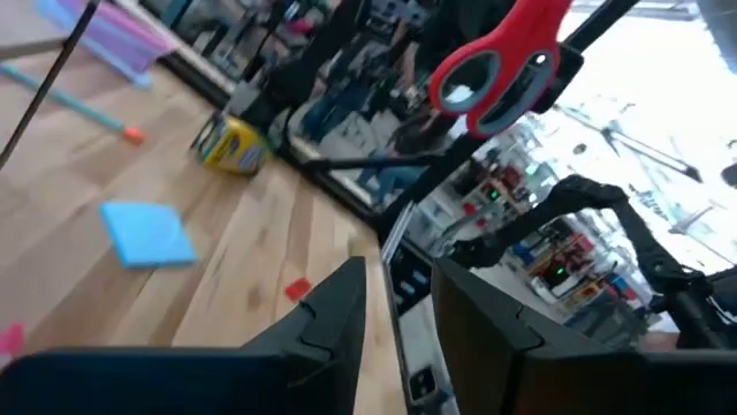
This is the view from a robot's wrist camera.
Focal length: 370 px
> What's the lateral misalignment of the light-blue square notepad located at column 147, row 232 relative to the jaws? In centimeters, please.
Left: 24.1 cm
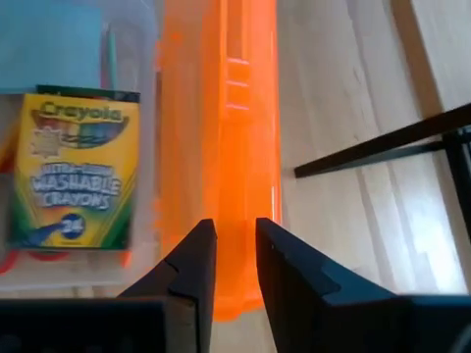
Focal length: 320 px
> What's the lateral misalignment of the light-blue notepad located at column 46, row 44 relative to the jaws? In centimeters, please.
Left: 11.6 cm
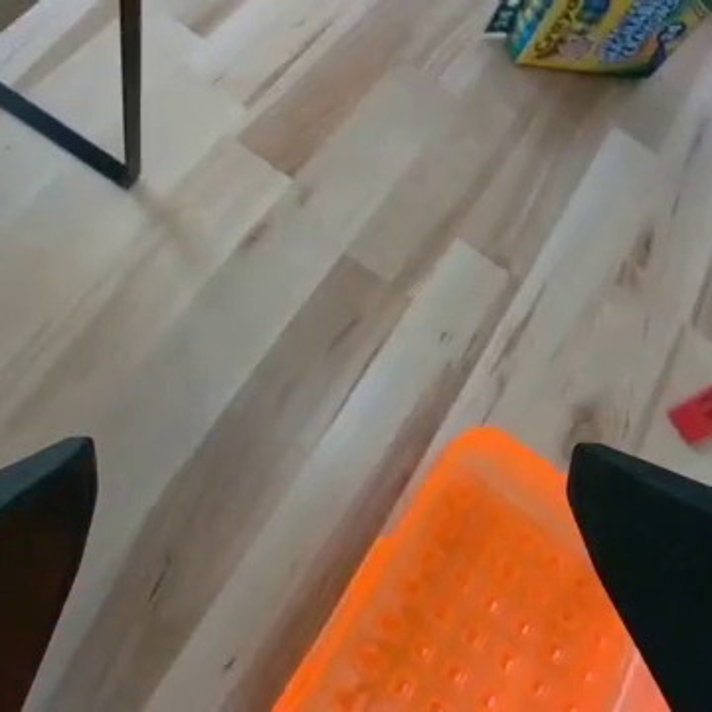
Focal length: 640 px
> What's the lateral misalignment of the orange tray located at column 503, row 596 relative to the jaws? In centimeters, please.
Right: 8.4 cm
